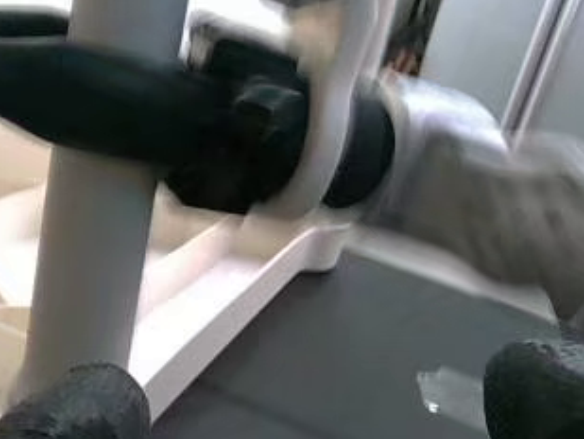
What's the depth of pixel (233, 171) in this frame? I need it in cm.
approx. 24.3 cm
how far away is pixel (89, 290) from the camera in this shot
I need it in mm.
approx. 246 mm
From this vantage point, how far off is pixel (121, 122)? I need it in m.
approx. 0.217 m
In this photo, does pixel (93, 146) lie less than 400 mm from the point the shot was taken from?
yes
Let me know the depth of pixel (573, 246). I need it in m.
approx. 0.271 m
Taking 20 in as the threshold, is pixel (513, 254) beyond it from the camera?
no
